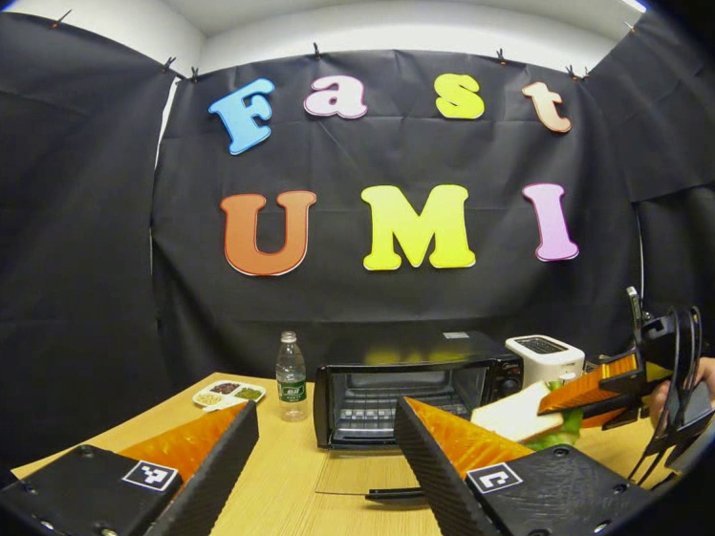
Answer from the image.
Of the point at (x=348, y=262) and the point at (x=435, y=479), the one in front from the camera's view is the point at (x=435, y=479).
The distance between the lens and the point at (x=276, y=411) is 0.565m.
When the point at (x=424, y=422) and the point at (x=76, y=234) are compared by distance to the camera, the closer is the point at (x=424, y=422).
